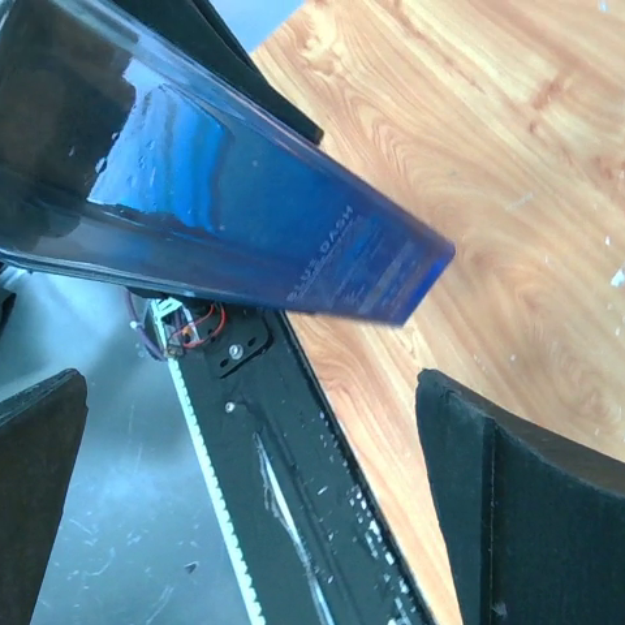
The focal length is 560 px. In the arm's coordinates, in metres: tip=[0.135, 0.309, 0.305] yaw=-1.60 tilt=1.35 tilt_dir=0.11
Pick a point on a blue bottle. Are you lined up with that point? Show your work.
Blue bottle: pixel (60, 142)
Going straight down, the gripper lands at: (493, 496)
Offset right in the image ≈ 0.002 m
Offset up in the image ≈ 0.029 m
Image right, in the arm's axes = (cos(yaw), sin(yaw)) = (cos(-1.60), sin(-1.60)) = (-0.029, -1.000)
Image up, in the arm's axes = (-sin(yaw), cos(yaw)) = (1.000, -0.029)
Move = offset right * image right + offset up * image up = 0.002 * (-0.029, -1.000) + 0.029 * (1.000, -0.029) = (0.029, -0.003) m
New position = tip + move = (0.135, 0.309) + (0.029, -0.003) = (0.164, 0.306) m
Distance to move = sqrt(0.029^2 + (-0.003)^2) = 0.029 m
Lined up (within 0.02 m)? 0.029 >= 0.02, so no
